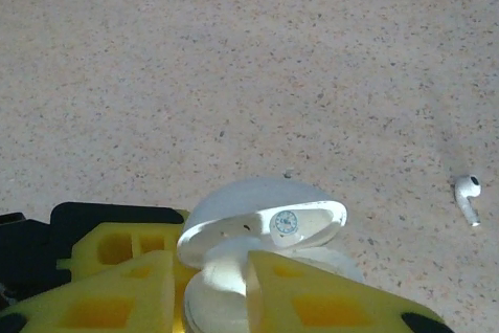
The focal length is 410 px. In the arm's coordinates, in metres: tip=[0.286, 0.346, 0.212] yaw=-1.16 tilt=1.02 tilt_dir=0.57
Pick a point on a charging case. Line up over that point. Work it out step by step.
Charging case: at (256, 218)
Spot straight below the gripper: (225, 283)
Gap right in the picture ~ 0.010 m
Gap up in the picture ~ 0.014 m
Picture right, in the arm's axes = (cos(yaw), sin(yaw)) = (cos(-1.16), sin(-1.16)) = (0.399, -0.917)
Picture up, in the arm's axes = (-sin(yaw), cos(yaw)) = (0.917, 0.399)
Move = gap right * picture right + gap up * picture up = 0.010 * (0.399, -0.917) + 0.014 * (0.917, 0.399) = (0.017, -0.004) m
New position = tip + move = (0.286, 0.346) + (0.017, -0.004) = (0.303, 0.342) m
Length of the move = sqrt(0.017**2 + (-0.004)**2) = 0.017 m
Lined up before moving (within 0.02 m)? 0.017 < 0.02, so yes
